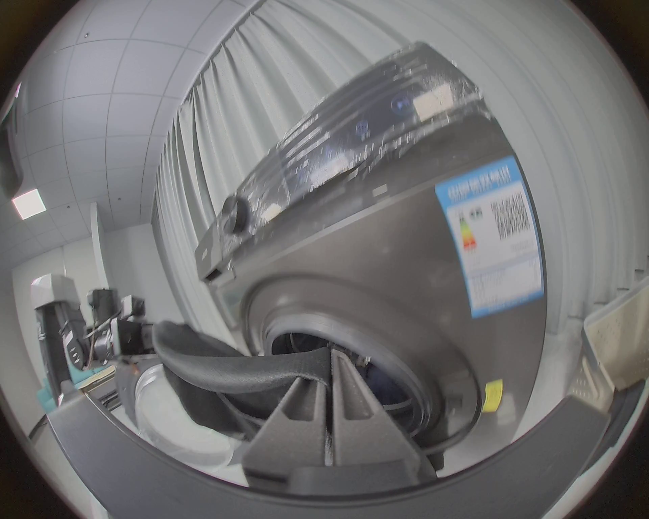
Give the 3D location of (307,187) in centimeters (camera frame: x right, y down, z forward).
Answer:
(-1.7, -6.9, 16.2)

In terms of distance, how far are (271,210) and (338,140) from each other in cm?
10.7

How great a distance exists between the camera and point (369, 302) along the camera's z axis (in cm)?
17.6

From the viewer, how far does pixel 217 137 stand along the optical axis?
0.978 meters

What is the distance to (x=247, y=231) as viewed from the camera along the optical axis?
9.07 inches

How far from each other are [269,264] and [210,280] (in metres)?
0.256

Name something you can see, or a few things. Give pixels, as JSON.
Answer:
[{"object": "band", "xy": [230, 368]}]

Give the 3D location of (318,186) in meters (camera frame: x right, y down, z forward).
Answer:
(-0.007, -0.067, 0.154)

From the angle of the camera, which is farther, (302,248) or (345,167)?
(302,248)

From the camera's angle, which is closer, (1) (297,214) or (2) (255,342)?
(1) (297,214)

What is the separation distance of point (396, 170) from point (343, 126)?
0.063 m

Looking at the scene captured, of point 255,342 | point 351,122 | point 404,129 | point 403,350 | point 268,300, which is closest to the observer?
point 404,129

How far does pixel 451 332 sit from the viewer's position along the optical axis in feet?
0.449

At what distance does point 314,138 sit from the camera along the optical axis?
152mm

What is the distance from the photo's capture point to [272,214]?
0.195 meters

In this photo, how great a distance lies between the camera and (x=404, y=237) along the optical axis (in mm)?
137

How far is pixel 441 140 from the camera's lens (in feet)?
0.324

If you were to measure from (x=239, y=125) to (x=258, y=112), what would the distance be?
171 millimetres
